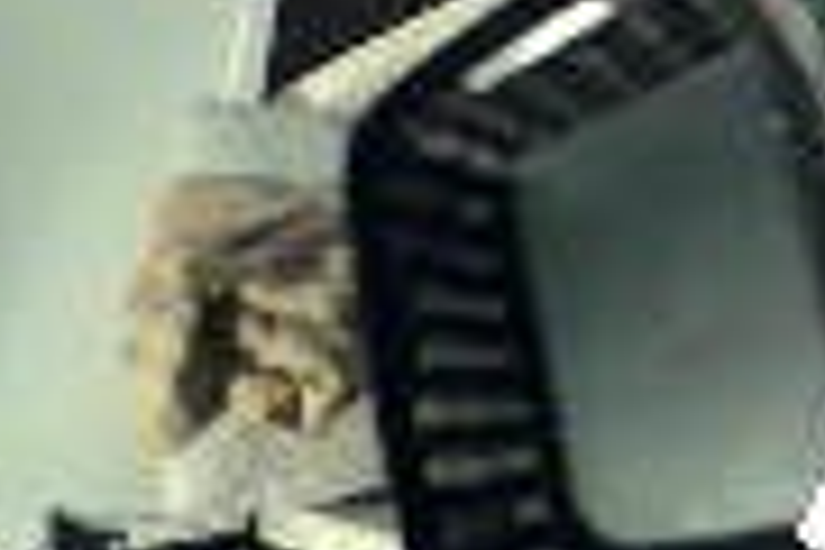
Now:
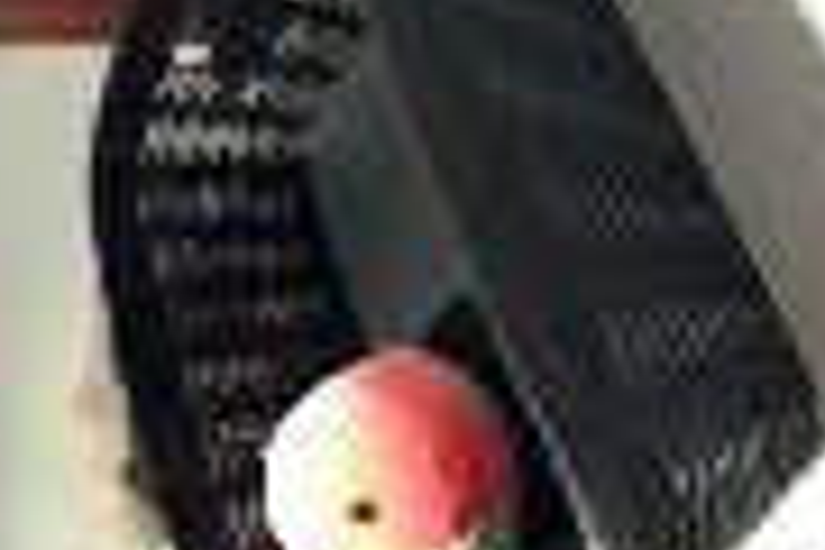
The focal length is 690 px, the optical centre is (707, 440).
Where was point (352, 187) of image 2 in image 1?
[558, 217]
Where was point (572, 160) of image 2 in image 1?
out of view
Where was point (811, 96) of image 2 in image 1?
out of view
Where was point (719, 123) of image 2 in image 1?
out of view
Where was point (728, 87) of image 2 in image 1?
out of view
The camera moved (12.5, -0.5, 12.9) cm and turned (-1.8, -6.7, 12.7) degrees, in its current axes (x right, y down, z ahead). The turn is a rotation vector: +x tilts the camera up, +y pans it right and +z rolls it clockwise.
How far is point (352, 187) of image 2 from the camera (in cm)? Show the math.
Match in image 1: (558, 217)
Lens distortion: too large to triangulate
Estimated depth ~ 36.9 cm
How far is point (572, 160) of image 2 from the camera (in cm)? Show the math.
Match in image 1: out of view, so can't triangulate
Estimated depth ~ 17.4 cm
